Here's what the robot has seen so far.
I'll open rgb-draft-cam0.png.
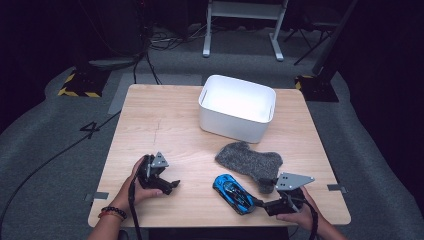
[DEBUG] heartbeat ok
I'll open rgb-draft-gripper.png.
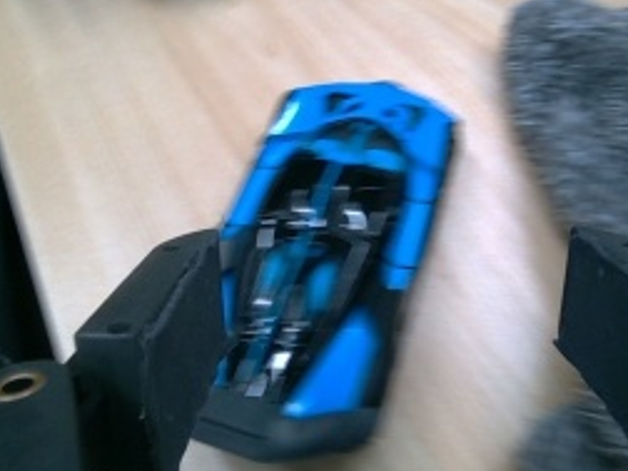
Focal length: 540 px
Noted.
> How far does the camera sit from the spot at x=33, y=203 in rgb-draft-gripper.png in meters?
0.216m
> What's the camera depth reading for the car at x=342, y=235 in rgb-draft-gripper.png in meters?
0.166m
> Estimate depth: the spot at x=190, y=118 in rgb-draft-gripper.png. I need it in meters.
0.237m
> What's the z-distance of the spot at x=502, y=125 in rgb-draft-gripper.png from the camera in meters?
0.220m
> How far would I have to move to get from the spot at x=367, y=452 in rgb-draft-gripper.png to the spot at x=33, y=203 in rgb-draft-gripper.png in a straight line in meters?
0.157m
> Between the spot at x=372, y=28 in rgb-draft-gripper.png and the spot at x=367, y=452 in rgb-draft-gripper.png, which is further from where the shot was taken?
The spot at x=372, y=28 in rgb-draft-gripper.png
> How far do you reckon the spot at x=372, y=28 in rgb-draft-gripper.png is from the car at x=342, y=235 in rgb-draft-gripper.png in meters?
0.144m
